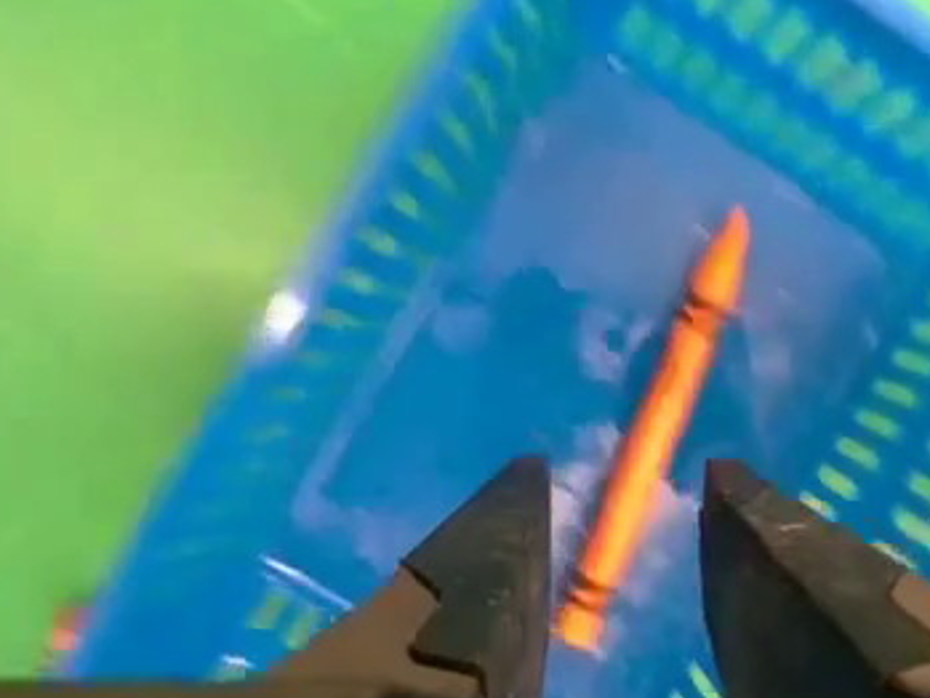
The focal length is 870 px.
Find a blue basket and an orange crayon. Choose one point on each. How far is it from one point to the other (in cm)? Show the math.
Blue basket: at (883, 230), depth ~ 17.7 cm
Orange crayon: at (662, 403), depth ~ 17.4 cm
Gap in the image plane ~ 5.7 cm
Depth gap = 17.7 - 17.4 = 0.3 cm
Distance = sqrt(gap in the image plane**2 + depth gap**2) = sqrt(5.7**2 + 0.3**2) = 5.7 cm
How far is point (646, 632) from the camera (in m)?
0.183
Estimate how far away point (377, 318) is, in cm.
15.9
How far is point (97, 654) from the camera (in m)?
0.123
